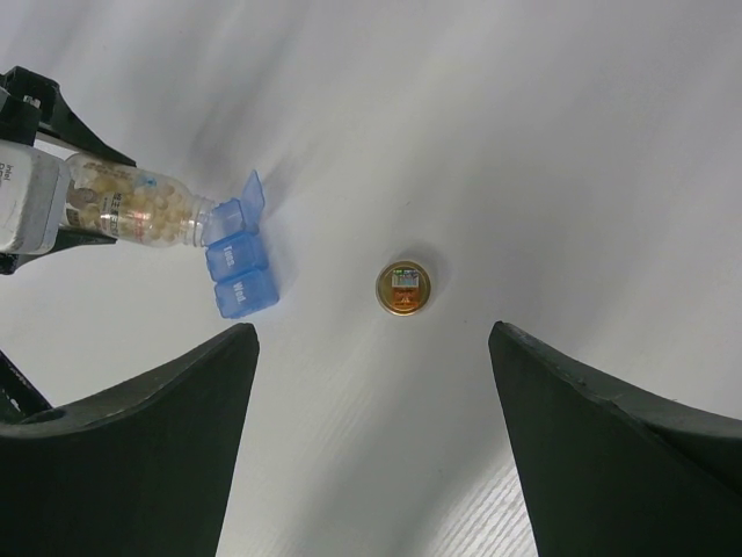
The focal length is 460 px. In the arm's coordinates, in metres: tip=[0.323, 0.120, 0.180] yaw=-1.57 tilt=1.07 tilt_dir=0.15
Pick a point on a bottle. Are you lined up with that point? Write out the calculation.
Bottle: pixel (122, 202)
Going straight down, the gripper lands at: (441, 343)
Gap right in the picture ≈ -0.191 m
Gap up in the picture ≈ 0.091 m
Picture right, in the arm's axes = (cos(yaw), sin(yaw)) = (cos(-1.57), sin(-1.57)) = (0.001, -1.000)
Picture up, in the arm's axes = (-sin(yaw), cos(yaw)) = (1.000, 0.001)
Move = gap right · picture right + gap up · picture up = -0.191 · (0.001, -1.000) + 0.091 · (1.000, 0.001) = (0.091, 0.191) m
Goal = tip + move = (0.323, 0.120) + (0.091, 0.191) = (0.414, 0.311) m
Distance to move = √(0.091² + 0.191²) = 0.212 m
Lined up (within 0.02 m)? 0.212 ≥ 0.02, so no
